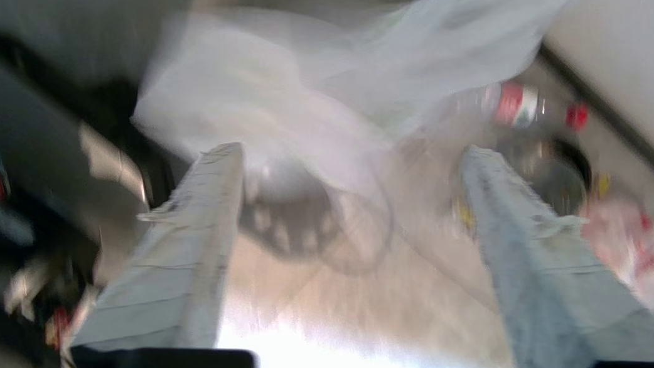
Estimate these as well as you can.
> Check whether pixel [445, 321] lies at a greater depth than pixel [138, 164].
Yes.
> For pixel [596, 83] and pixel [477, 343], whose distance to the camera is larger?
Pixel [477, 343].
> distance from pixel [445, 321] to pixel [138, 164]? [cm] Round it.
58 cm.
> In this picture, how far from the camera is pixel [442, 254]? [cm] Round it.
72 cm.
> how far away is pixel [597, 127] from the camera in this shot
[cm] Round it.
67 cm.
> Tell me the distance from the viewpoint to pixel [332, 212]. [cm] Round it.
70 cm.
